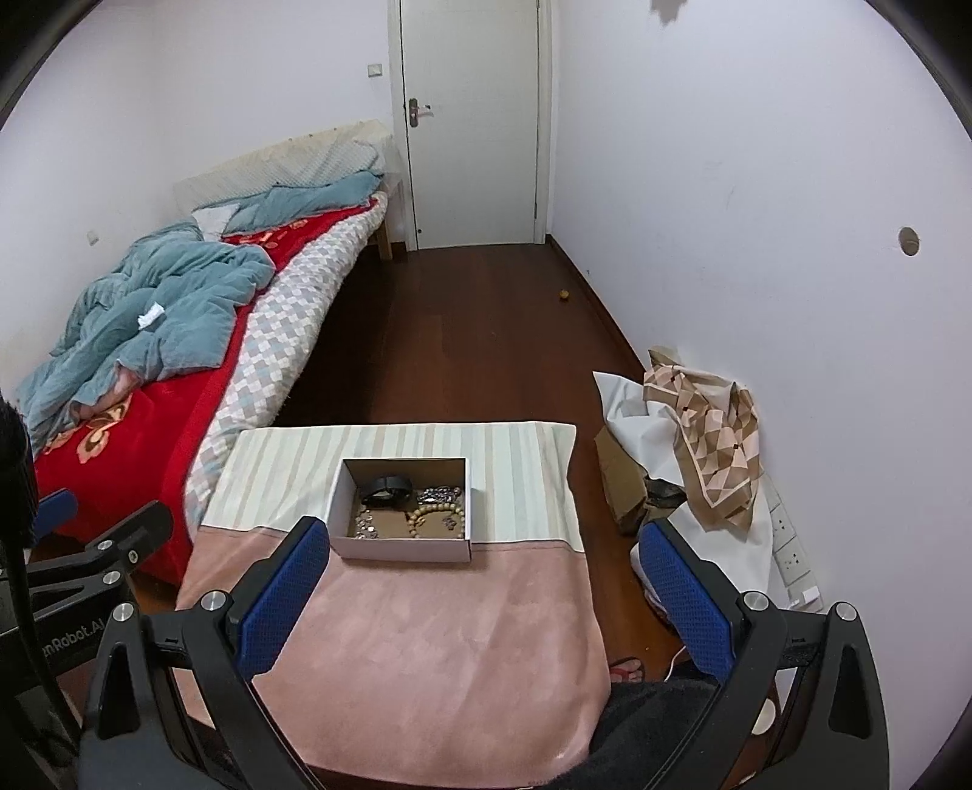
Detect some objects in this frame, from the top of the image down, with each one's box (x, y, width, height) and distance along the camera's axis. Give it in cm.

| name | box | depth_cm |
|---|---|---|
| bed | [36, 122, 364, 463] | 51.8 |
| blue blanket | [223, 171, 157, 64] | 161.6 |
| brown patterned paper bag | [645, 349, 116, 182] | 72.5 |
| brown cardboard box | [595, 426, 90, 110] | 82.9 |
| white cardboard box | [326, 458, 148, 105] | 51.2 |
| black watch | [360, 476, 53, 32] | 52.8 |

